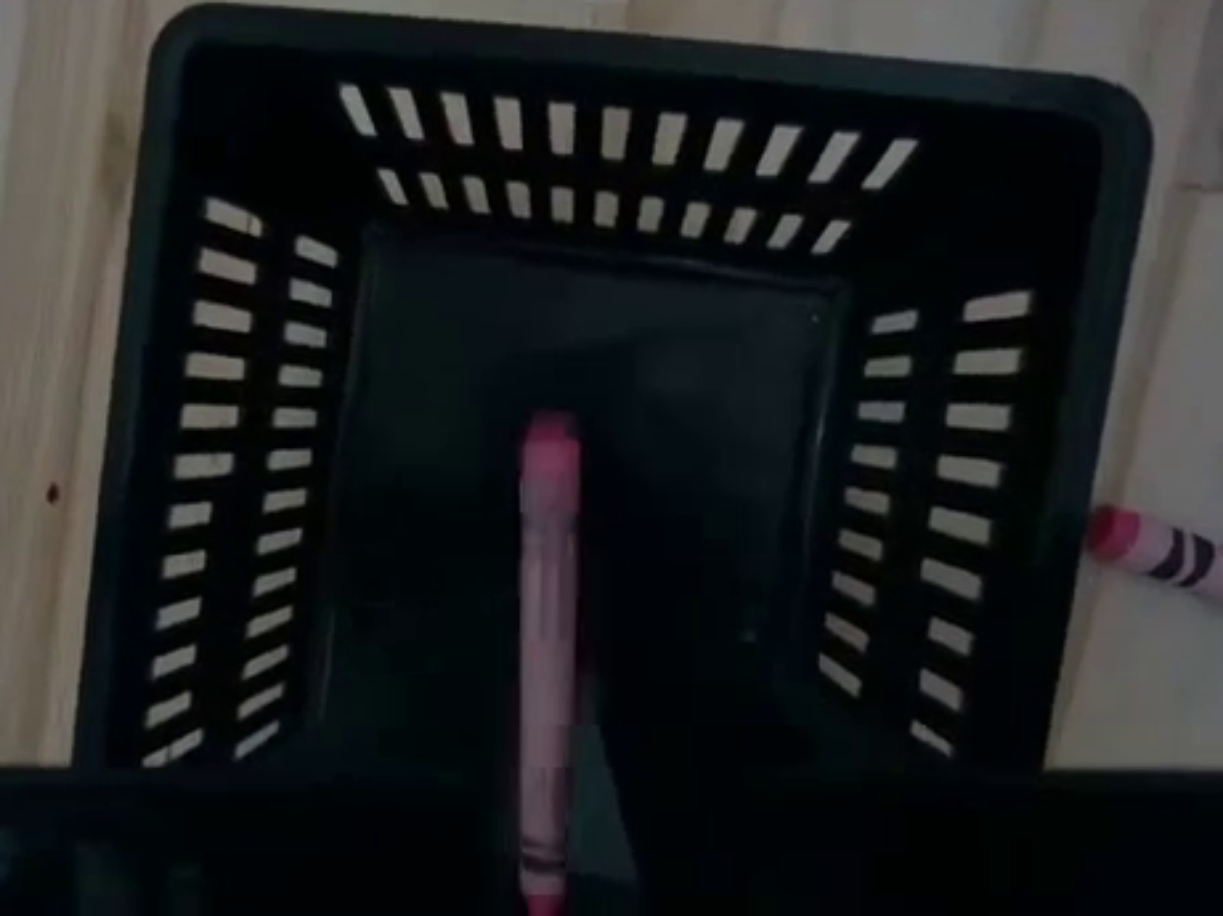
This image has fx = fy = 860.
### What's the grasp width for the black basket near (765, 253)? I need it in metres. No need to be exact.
Roughly 0.11 m.

